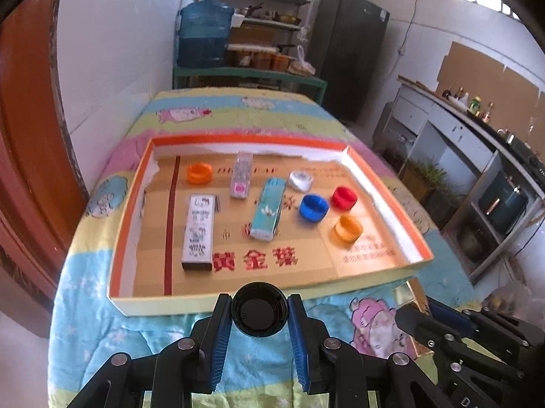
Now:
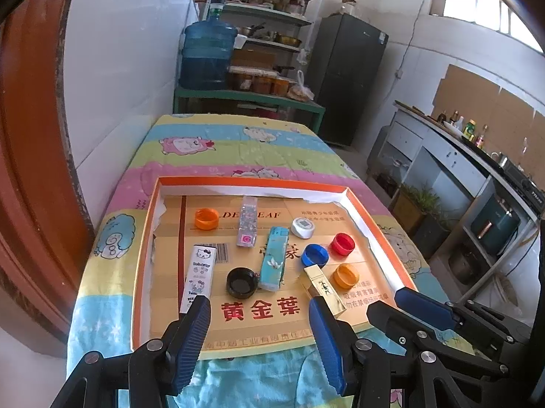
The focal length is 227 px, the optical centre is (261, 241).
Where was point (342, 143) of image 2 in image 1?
[347, 119]
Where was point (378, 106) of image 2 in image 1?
[382, 83]
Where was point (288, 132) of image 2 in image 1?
[288, 101]
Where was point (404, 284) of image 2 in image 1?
[413, 242]
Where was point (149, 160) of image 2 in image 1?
[145, 129]
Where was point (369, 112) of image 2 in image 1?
[373, 88]
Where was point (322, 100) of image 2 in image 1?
[324, 75]
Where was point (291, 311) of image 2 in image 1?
[288, 262]
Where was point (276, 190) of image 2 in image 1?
[272, 146]
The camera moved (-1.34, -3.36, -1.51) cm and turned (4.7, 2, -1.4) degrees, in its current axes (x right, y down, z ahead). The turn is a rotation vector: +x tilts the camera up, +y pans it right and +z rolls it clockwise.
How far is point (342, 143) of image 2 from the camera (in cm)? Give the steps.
In image 1: (347, 119)
Lens distortion: too large to triangulate
Depth by eye ≈ 224.5 cm
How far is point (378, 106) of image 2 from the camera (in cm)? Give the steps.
In image 1: (382, 83)
Lens distortion: too large to triangulate
Depth by eye ≈ 186.0 cm
